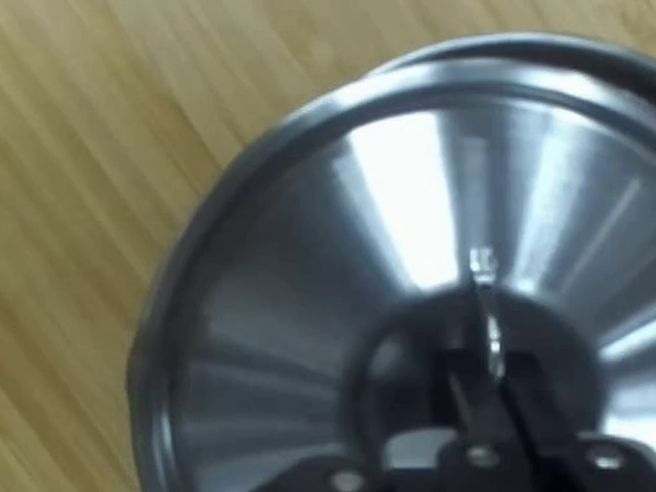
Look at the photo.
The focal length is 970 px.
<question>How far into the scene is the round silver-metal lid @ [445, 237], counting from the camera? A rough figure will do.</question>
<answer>approximately 164 millimetres</answer>
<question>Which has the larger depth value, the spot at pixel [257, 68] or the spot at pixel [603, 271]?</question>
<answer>the spot at pixel [257, 68]</answer>
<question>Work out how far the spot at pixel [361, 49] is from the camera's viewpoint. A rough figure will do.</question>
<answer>approximately 235 millimetres</answer>
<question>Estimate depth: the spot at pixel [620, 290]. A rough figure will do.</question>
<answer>approximately 164 millimetres</answer>
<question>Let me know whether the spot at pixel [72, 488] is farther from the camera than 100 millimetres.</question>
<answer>yes</answer>
